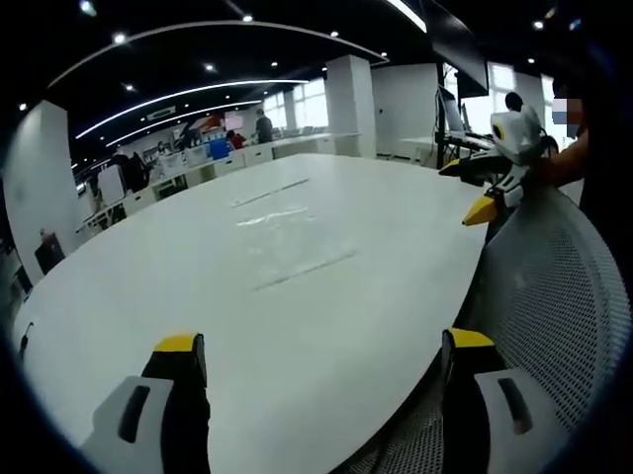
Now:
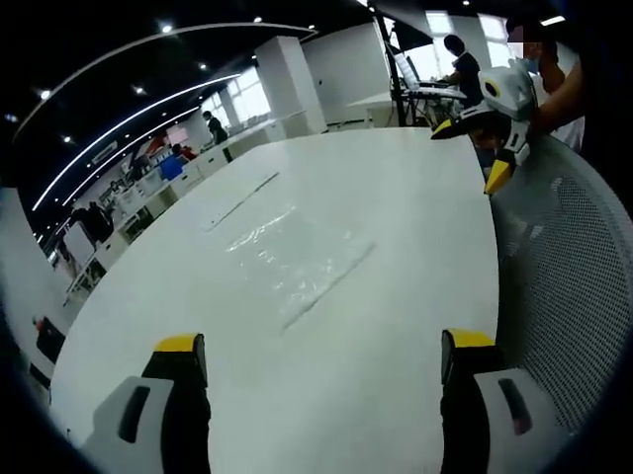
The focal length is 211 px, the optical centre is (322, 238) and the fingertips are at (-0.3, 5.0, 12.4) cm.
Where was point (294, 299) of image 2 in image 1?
[271, 273]
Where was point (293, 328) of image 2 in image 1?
[262, 293]
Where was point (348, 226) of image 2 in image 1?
[342, 234]
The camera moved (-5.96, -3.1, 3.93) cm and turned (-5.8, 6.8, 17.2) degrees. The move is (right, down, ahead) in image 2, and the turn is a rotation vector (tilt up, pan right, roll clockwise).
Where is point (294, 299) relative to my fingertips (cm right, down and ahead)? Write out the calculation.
Same point in image 1: (271, 273)
Lens distortion: small
Corrected for the turn = (271, 273) rotated by (5.8, -6.8, -17.2) degrees = (255, 270)
Shift in x = 255 − 294 = -39 px
Pixels from centre = 255 − 322 = -67 px
Depth = (focal length × move right − pixels from centre × move ahead) / shift = (211 × (-5.96) − (-67) × 3.93) / (-39) = (-1257.56 − (-263.31)) / (-39) = -994.25 / (-39) = 25.5 cm
Right of the camera ≈ -3.5 cm
Down from the camera ≈ 7.7 cm
From the fingertips = (right, down, depth) − fingertips = (-3.5, 7.7, 25.5) − (-0.3, 5.0, 12.4) = (-3.2, 2.7, 13.1) cm
Is that point where the fingertips would close? no
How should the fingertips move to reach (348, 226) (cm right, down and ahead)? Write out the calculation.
Same point in image 1: (342, 234)
Lens distortion: small
Corrected for the turn = (342, 234) rotated by (5.8, -6.8, -17.2) degrees = (312, 211)
Shift in x = 312 − 348 = -36 px
Pixels from centre = 312 − 322 = -10 px
Depth = (focal length × move right − pixels from centre × move ahead) / shift = (211 × (-5.96) − (-10) × 3.93) / (-36) = (-1257.56 − (-39.3)) / (-36) = -1218.26 / (-36) = 33.8 cm
Right of the camera = (x − centre x) × depth / focal length = (348 − 322) × 33.8 / 211 = 4.2 cm
Down from the camera = (y − centre y) × depth / focal length = (226 − 238) × 33.8 / 211 = -1.9 cm
From the fingertips = (right, down, depth) − fingertips = (4.2, -1.9, 33.8) − (-0.3, 5.0, 12.4) = (4.5, -6.9, 21.4) cm
Is that point where the fingertips would close? no
